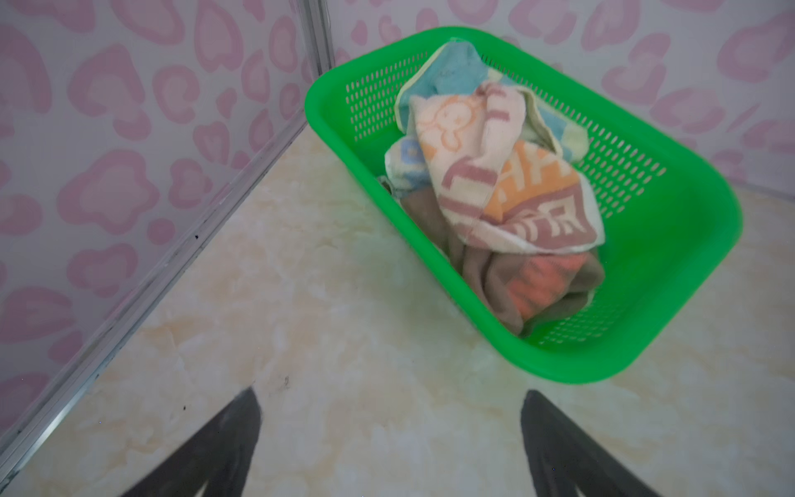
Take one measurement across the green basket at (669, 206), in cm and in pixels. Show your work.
Real size: about 37.5 cm
Edges: (375, 50), (671, 318)
Size in pixels = sqrt((671 - 375)^2 + (318 - 50)^2) = 399 px
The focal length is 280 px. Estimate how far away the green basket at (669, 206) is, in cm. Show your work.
Distance from the camera = focal length * real size / size in pixels = 280 * 37.5 / 399 = 26.3 cm
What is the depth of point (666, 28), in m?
0.313
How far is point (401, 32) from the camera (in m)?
0.430
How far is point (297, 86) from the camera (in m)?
0.496
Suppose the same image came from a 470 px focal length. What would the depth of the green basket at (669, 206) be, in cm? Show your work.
Distance from the camera = focal length * real size / size in pixels = 470 * 37.5 / 399 = 44.2 cm
